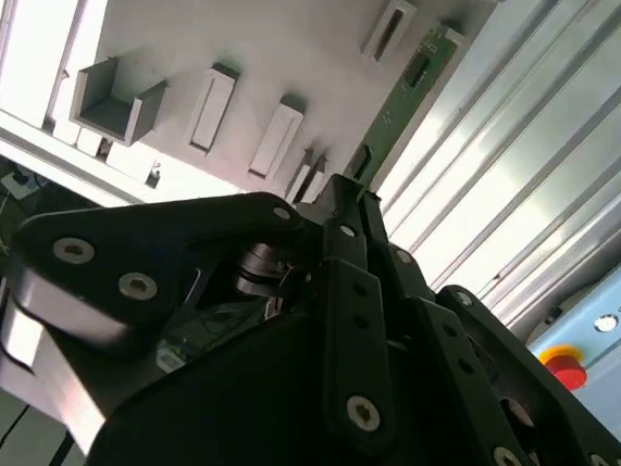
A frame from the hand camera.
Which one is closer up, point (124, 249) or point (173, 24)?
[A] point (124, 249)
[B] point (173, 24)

[A] point (124, 249)

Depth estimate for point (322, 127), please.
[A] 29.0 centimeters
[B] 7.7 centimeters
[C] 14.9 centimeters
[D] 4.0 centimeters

[A] 29.0 centimeters

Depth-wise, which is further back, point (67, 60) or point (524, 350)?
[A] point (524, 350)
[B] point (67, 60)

[B] point (67, 60)

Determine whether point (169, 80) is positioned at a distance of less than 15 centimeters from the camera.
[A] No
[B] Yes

[A] No

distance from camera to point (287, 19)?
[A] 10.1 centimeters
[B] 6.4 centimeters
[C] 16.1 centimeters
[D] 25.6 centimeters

[D] 25.6 centimeters

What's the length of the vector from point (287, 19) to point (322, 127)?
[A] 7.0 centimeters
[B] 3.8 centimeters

[A] 7.0 centimeters

